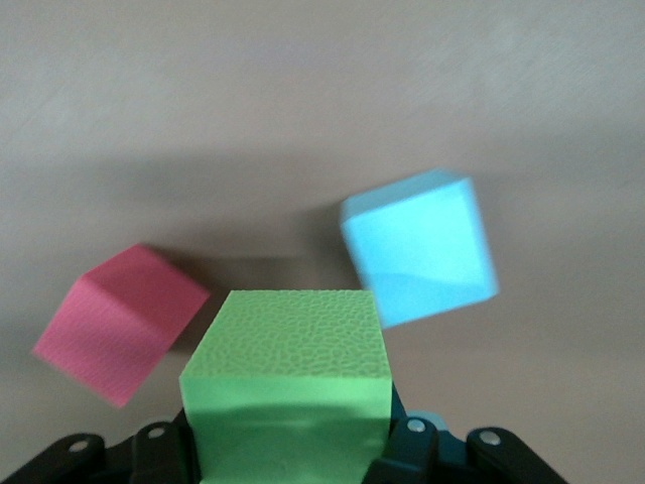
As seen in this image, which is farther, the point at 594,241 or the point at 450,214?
the point at 594,241

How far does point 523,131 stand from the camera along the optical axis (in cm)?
22.1

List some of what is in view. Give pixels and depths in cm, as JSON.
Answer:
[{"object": "green block", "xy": [287, 389], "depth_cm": 10.8}]

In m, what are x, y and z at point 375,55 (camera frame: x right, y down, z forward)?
(0.028, -0.103, 0.214)

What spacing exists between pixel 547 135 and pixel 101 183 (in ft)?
0.891

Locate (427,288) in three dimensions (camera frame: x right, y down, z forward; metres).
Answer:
(0.050, 0.022, 0.190)

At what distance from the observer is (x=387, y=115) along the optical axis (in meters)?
0.223

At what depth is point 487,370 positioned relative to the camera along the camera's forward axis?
0.886 ft

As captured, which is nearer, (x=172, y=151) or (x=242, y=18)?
(x=242, y=18)

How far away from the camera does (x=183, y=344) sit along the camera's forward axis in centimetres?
28.0

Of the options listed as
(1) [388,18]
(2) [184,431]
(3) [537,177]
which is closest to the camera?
(2) [184,431]

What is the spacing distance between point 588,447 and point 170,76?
38.0cm

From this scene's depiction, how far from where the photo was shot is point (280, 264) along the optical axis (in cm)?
25.5

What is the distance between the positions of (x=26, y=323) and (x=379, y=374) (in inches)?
11.51

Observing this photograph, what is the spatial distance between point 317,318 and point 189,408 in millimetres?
51

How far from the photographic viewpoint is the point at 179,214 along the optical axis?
249mm

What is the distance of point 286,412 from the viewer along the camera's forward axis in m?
0.111

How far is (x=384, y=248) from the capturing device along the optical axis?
186 mm
